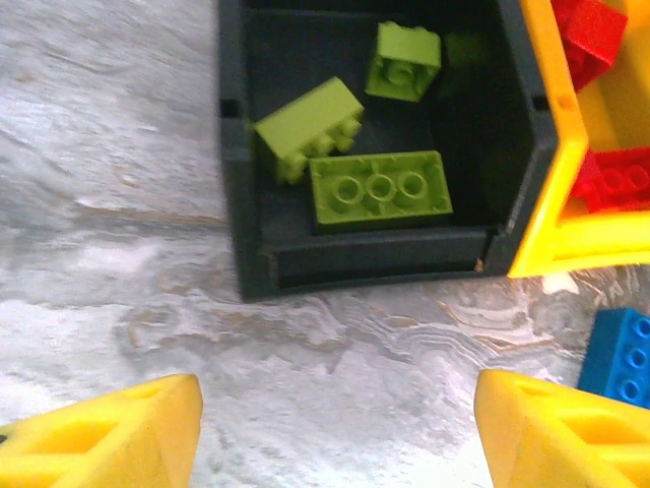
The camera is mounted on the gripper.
Considering the long lime green lego at (x=319, y=122) and the blue brick at (x=614, y=373), the object closer to the gripper's fingertips is the long lime green lego.
For the small lime green lego at (x=407, y=61) to end up where the long lime green lego at (x=319, y=122) is, the camera-frame move is 4.4 cm to the left, 3.6 cm down and 1.8 cm back.
